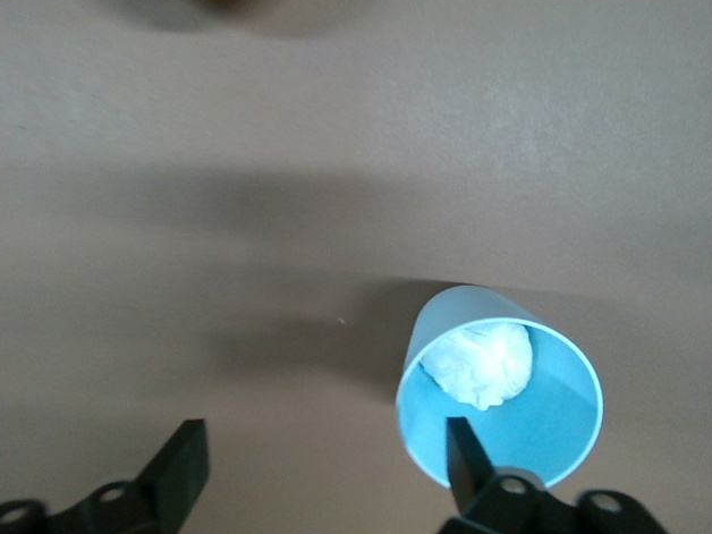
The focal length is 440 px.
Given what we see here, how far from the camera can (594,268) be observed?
228mm

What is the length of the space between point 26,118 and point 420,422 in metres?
0.259

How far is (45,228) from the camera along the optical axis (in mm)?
252

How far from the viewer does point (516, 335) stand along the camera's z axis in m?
0.205

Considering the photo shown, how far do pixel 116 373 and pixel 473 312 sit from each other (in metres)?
0.221

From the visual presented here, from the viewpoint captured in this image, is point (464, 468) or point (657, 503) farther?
point (657, 503)

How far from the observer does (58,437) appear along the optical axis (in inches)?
11.16

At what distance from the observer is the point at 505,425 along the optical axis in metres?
0.199

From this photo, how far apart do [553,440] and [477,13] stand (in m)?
0.194

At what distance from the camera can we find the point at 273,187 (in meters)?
0.234

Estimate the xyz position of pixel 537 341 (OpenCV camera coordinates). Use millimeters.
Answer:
(87, 36, 208)

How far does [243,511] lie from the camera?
11.14 inches

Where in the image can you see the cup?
[547, 418]

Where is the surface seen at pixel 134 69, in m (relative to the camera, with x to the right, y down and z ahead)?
(-0.115, -0.103, 0.227)

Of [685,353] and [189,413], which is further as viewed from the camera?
[189,413]

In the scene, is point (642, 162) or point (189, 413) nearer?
point (642, 162)

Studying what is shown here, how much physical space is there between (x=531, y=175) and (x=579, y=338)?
9.3 centimetres

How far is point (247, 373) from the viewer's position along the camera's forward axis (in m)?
0.260
